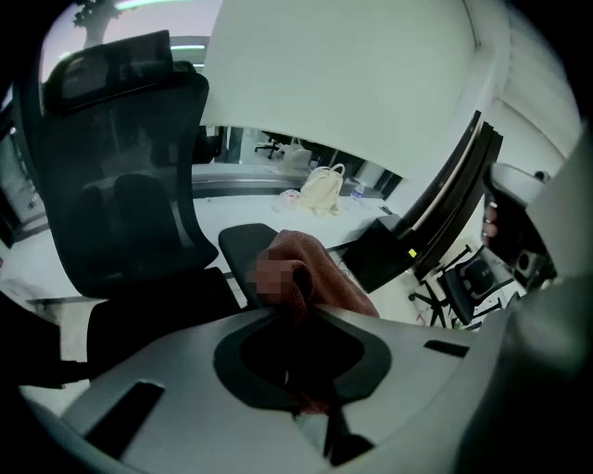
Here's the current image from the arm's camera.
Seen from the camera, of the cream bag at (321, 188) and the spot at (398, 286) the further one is the spot at (398, 286).
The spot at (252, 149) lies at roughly 224 centimetres from the camera.
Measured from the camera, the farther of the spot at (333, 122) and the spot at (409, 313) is the spot at (409, 313).
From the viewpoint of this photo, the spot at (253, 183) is 73 centimetres away.
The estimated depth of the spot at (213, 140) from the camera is 94 centimetres.
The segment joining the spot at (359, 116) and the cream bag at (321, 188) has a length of 41 centimetres.
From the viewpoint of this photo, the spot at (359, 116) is 51 centimetres away.
